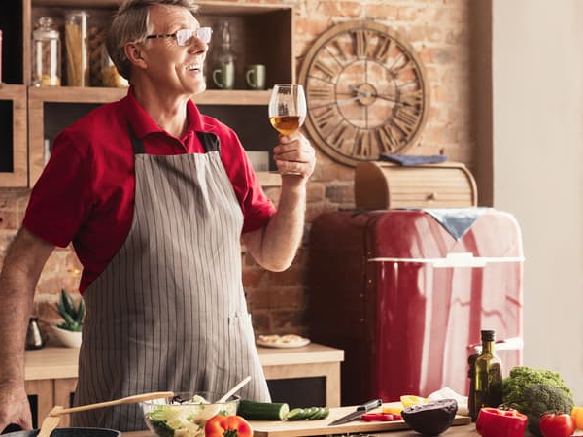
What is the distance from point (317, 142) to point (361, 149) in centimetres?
24

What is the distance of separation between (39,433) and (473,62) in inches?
149

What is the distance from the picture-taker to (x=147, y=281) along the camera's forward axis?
235 centimetres

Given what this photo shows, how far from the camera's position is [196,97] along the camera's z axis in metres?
4.24

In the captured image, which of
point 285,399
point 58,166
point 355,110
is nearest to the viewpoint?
point 58,166

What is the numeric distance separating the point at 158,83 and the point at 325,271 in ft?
7.22

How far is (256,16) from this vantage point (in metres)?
4.62

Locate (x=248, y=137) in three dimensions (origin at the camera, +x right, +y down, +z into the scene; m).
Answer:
(-0.20, -0.37, 4.55)

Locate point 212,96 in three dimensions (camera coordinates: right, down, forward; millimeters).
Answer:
(-340, -523, 4268)

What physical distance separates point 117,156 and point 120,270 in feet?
0.88

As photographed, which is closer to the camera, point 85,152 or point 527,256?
point 85,152

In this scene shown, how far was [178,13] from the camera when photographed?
248cm

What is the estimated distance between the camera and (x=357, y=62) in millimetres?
4826

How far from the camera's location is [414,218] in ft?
13.7

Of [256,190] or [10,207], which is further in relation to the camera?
[10,207]

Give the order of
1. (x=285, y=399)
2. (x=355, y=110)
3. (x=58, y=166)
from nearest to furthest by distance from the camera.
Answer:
1. (x=58, y=166)
2. (x=285, y=399)
3. (x=355, y=110)

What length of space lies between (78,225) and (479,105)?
312cm

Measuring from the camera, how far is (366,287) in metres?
4.20

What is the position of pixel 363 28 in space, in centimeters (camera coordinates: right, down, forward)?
(35, -92, 481)

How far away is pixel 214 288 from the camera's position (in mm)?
2406

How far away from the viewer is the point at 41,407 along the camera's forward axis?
3672mm

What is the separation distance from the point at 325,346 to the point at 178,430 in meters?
2.60

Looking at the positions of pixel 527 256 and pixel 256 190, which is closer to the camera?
pixel 256 190
